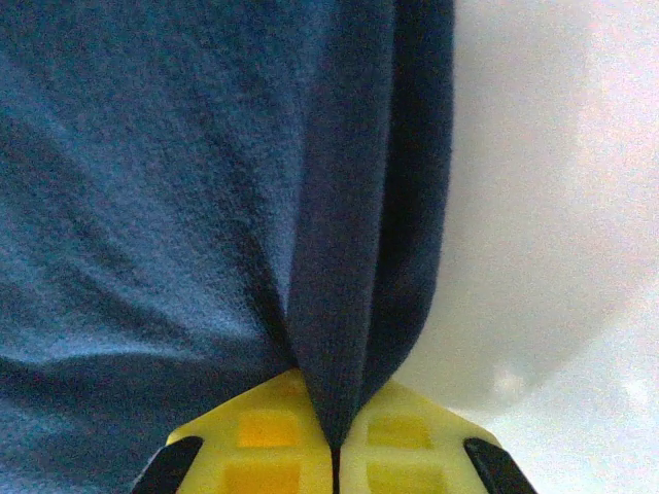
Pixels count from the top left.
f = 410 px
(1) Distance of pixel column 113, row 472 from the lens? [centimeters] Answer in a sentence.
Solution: The distance between the lens and pixel column 113, row 472 is 12.2 cm.
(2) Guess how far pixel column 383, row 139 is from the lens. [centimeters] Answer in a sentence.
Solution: Pixel column 383, row 139 lies at roughly 7.5 cm from the camera.
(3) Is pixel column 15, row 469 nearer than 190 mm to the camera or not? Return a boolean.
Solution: True
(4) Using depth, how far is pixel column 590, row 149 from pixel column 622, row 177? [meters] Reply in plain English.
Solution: Straight-line distance, pixel column 590, row 149 to pixel column 622, row 177: 0.007 m.
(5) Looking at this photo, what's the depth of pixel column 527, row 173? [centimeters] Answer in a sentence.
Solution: Seen from the camera, pixel column 527, row 173 lies at a depth of 7.0 cm.
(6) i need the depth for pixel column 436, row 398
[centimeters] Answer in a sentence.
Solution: Measured from the camera, pixel column 436, row 398 is 9.2 cm away.
